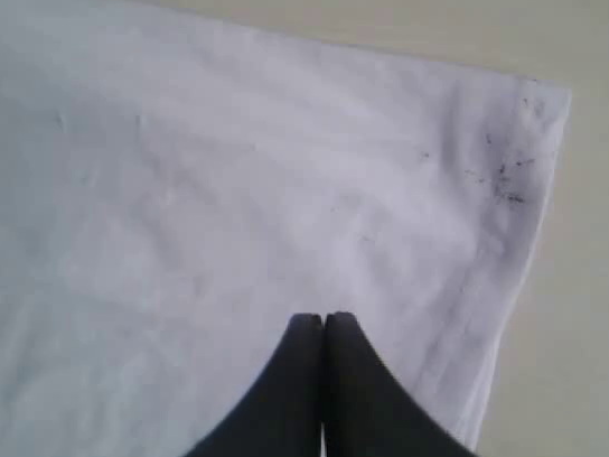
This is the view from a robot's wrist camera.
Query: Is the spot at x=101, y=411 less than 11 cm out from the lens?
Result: no
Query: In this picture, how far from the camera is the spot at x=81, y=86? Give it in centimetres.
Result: 23.9
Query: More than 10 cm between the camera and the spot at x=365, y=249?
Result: yes
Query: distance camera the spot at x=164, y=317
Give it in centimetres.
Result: 23.2
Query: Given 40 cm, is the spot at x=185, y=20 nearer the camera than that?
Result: yes
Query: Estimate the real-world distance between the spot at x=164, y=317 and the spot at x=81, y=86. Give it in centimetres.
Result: 10.5
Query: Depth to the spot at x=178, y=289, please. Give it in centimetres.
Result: 23.2
